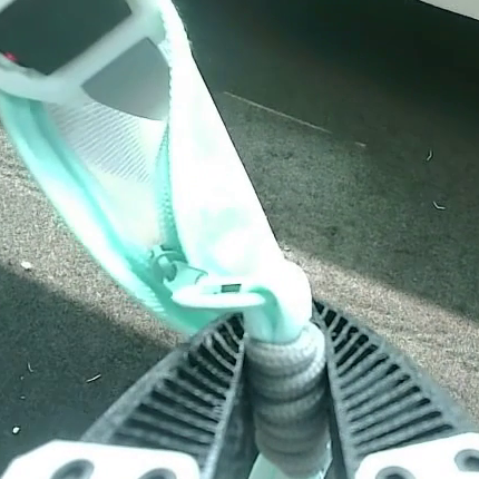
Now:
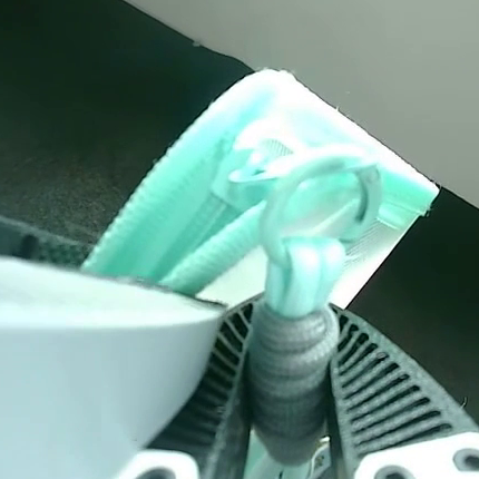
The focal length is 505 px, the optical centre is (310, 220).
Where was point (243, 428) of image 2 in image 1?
on the gripper
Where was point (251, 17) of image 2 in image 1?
out of view
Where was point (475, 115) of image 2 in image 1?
out of view
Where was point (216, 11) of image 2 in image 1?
out of view
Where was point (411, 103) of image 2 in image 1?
out of view
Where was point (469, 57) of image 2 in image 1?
out of view
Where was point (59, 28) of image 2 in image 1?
out of view
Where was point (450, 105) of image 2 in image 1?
out of view
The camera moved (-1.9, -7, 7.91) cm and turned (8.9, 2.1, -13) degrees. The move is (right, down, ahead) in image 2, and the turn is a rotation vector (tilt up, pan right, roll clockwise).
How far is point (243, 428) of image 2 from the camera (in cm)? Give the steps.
Match in image 1: it moves with the camera, so can't triangulate
Estimated depth ≈ 9.8 cm
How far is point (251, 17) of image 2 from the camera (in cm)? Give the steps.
Match in image 1: out of view, so can't triangulate
Estimated depth ≈ 39.5 cm
